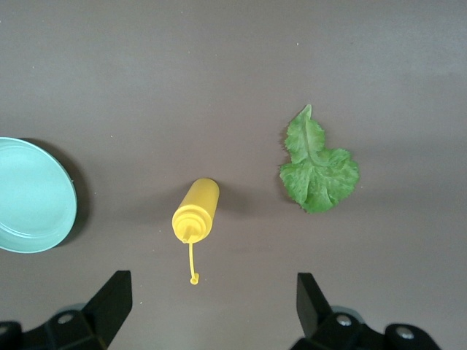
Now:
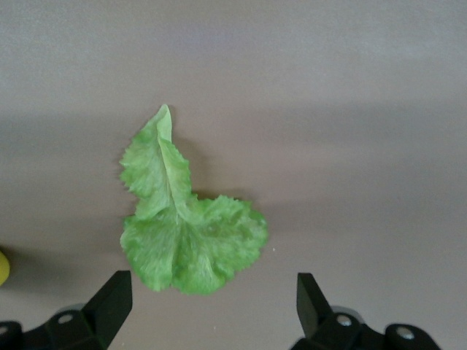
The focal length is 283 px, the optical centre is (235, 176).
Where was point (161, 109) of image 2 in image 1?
[307, 106]
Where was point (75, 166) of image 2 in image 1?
[260, 137]
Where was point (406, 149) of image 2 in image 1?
[441, 125]
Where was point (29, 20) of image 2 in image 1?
[250, 68]
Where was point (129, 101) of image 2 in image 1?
[290, 103]
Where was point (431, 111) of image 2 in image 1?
[455, 102]
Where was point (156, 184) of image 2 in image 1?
[301, 146]
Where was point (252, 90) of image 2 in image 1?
[352, 95]
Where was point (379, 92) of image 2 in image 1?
[422, 94]
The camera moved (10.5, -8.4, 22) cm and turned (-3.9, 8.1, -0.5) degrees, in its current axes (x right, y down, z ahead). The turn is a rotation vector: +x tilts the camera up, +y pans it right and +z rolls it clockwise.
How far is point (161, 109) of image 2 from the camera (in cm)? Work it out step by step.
Match in image 1: (307, 106)
Lens distortion: small
Corrected for the turn = (307, 106) rotated by (3.9, -8.1, 0.5) degrees = (267, 88)
Shift in x = 267 - 161 = 106 px
Pixels from centre = 267 - 235 = 32 px
Depth = (focal length * move right - pixels from centre * move ahead) / shift = (283 * 10.5 - 32 * 22) / 106 = (2971.5 - 704) / 106 = 2267.5 / 106 = 21.4 cm
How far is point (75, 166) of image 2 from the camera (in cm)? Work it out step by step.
Match in image 1: (260, 137)
Lens distortion: small
Corrected for the turn = (260, 137) rotated by (3.9, -8.1, 0.5) degrees = (220, 117)
Shift in x = 220 - 75 = 145 px
Pixels from centre = 220 - 235 = -15 px
Depth = (focal length * move right - pixels from centre * move ahead) / shift = (283 * 10.5 - (-15) * 22) / 145 = (2971.5 - (-330)) / 145 = 3301.5 / 145 = 22.8 cm
